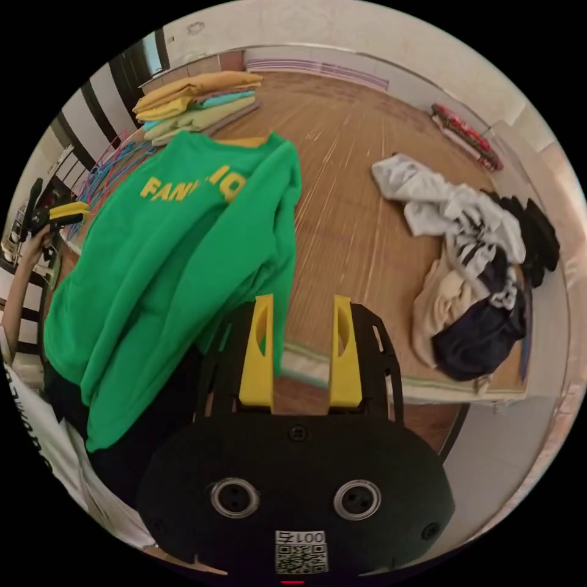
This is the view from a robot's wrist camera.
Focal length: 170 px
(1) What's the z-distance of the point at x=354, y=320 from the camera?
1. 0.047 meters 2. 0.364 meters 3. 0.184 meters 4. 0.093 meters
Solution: 4
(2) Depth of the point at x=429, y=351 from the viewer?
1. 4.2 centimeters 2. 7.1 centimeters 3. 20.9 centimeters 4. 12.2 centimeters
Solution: 3
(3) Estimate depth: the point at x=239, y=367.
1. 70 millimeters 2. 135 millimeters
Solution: 1
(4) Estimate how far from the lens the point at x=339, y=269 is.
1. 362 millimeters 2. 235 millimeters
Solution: 2
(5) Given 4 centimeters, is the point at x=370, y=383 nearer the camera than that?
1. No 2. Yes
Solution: 1
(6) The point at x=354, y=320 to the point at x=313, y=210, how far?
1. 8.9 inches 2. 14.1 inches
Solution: 1
